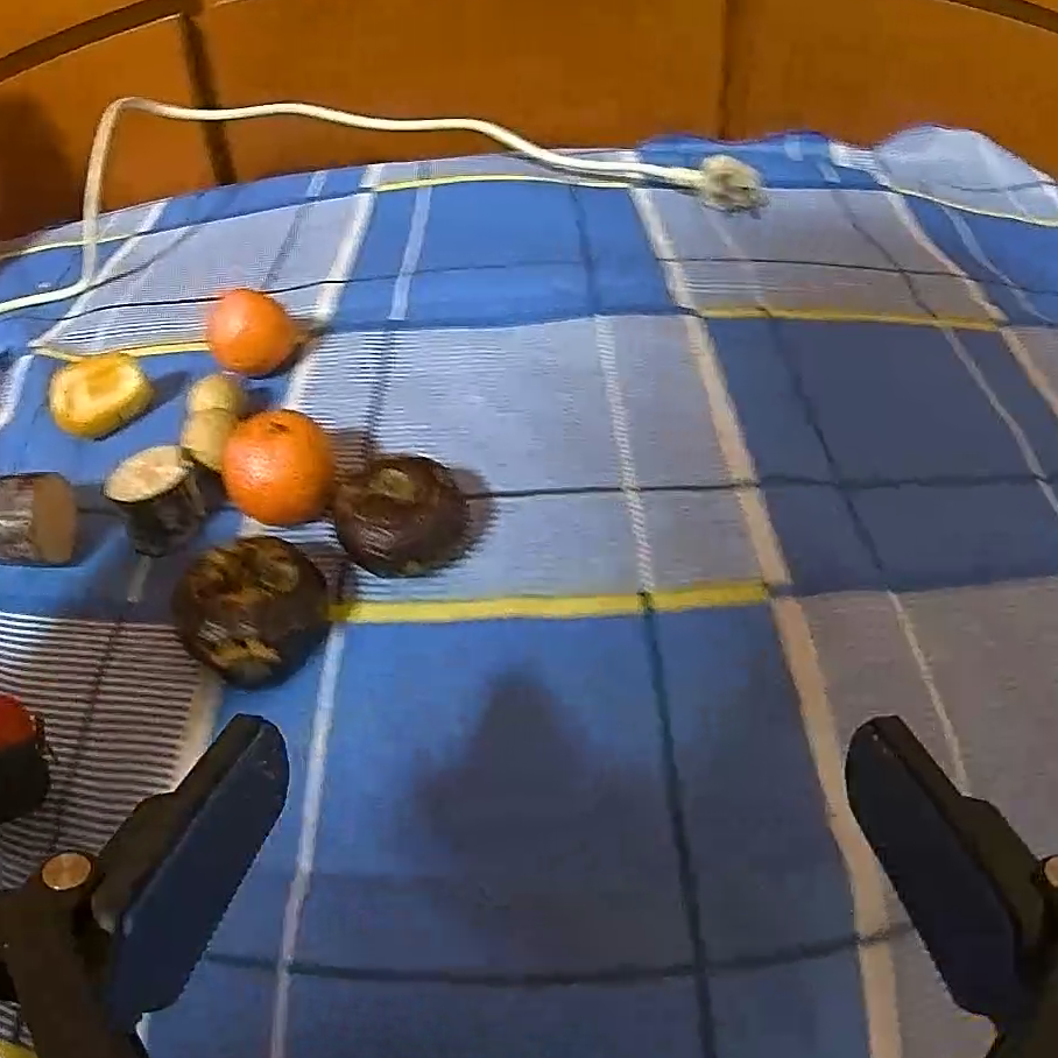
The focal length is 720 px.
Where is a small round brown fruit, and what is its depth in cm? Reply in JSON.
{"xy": [402, 515], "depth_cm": 20.9}
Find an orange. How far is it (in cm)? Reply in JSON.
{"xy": [279, 458], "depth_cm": 21.6}
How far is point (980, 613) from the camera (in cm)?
20.3
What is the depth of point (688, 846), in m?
0.157
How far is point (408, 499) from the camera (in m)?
0.214
